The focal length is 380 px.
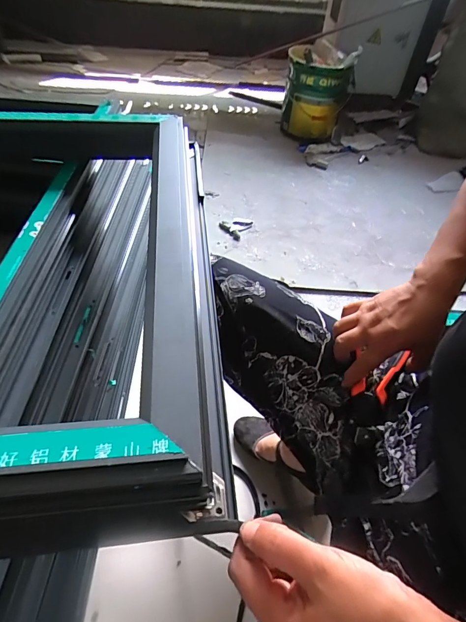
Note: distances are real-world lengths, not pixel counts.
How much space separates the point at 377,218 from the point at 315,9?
1.290m

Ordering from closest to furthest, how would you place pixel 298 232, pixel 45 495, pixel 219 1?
pixel 45 495, pixel 298 232, pixel 219 1

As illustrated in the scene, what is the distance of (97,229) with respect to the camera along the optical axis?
0.617m

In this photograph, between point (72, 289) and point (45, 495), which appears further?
point (72, 289)

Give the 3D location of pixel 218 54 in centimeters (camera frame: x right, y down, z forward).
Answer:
(-8.8, -154.9, 226.7)

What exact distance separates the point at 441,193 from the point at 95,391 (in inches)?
61.88

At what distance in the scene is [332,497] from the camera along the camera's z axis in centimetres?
48.8

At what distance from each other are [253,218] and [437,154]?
1.014 meters

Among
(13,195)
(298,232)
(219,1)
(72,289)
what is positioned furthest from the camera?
(219,1)

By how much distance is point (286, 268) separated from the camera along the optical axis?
1201mm

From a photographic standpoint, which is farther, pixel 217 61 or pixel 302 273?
pixel 217 61

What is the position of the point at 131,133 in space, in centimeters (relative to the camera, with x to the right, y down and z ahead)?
(-15.0, -26.4, 55.8)

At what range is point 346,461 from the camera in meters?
0.491

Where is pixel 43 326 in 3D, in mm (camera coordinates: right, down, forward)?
(-230, 19, 456)

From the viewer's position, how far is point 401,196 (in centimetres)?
152.2

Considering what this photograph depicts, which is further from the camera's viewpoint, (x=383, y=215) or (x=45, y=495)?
(x=383, y=215)

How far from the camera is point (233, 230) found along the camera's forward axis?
4.377 feet

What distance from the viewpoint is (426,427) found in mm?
393

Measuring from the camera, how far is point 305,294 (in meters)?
1.152

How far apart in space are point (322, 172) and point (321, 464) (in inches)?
54.35

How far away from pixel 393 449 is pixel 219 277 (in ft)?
1.031

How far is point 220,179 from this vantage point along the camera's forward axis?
4.845 feet

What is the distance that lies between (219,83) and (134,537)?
7.782 feet
